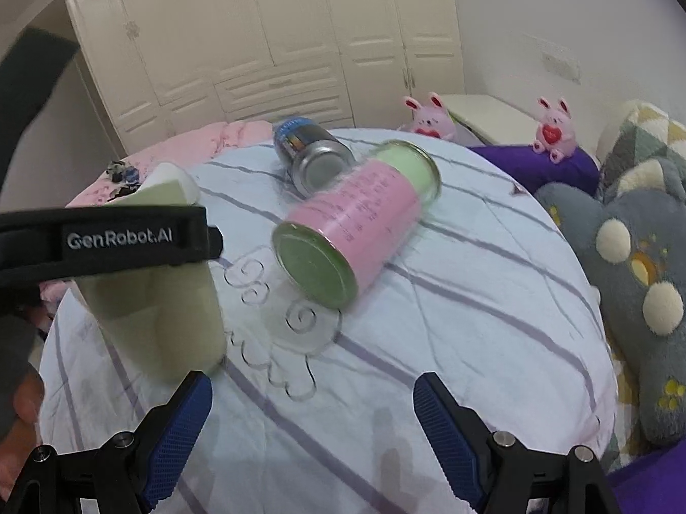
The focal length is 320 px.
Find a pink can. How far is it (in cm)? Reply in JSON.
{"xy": [337, 239], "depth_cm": 16.4}
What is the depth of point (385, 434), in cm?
14.1
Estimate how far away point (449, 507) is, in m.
0.108
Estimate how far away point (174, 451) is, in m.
0.078
